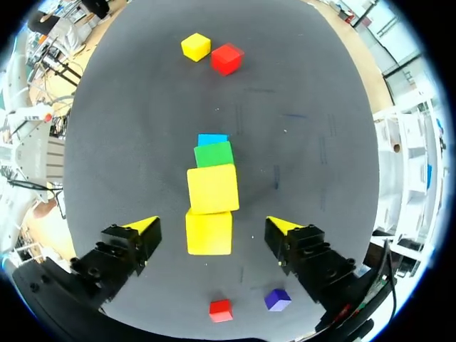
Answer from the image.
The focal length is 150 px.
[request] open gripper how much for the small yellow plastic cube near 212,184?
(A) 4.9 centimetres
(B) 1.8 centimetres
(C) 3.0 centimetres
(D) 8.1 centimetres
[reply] (C) 3.0 centimetres
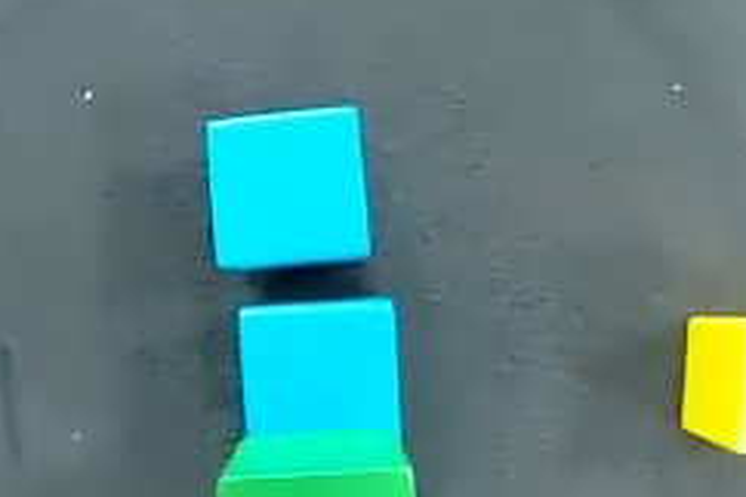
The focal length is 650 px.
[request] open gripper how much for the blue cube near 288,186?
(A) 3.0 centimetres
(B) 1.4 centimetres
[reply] (A) 3.0 centimetres
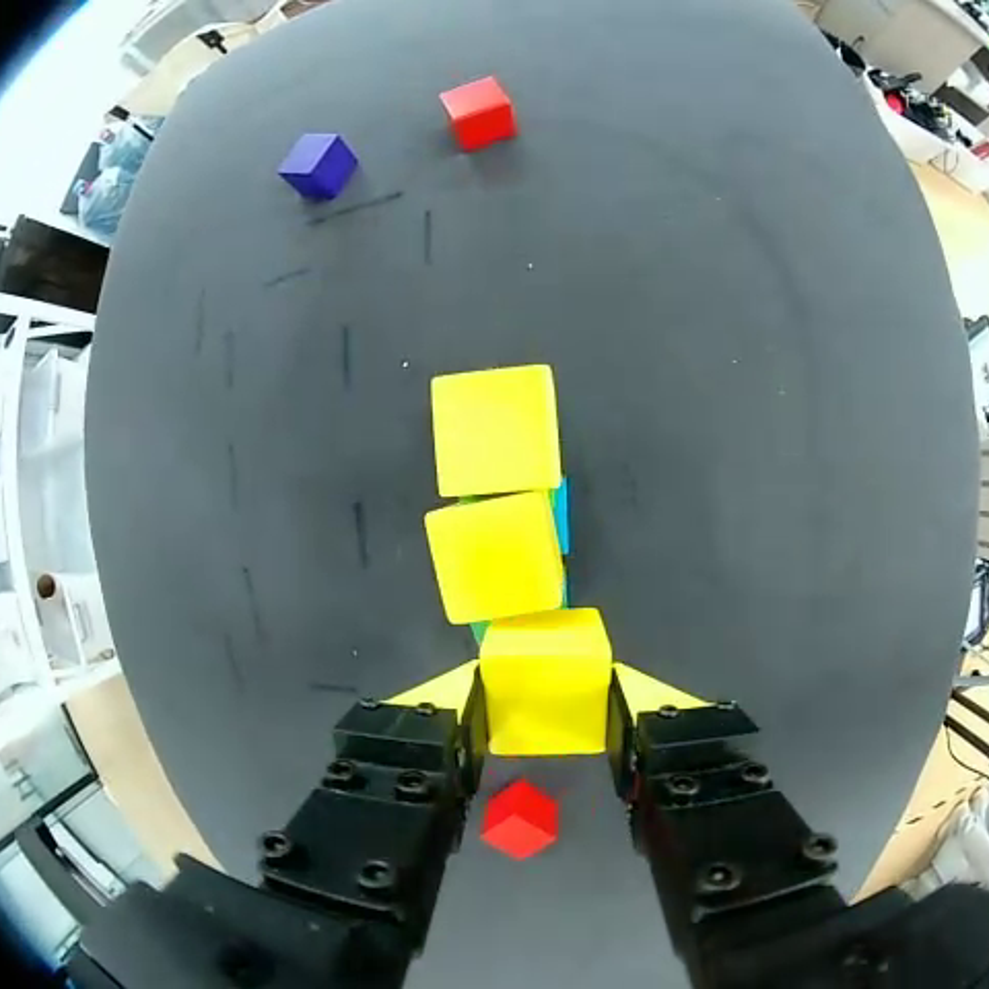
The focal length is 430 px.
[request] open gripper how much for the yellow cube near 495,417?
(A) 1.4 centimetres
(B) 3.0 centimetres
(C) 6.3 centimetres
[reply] (B) 3.0 centimetres
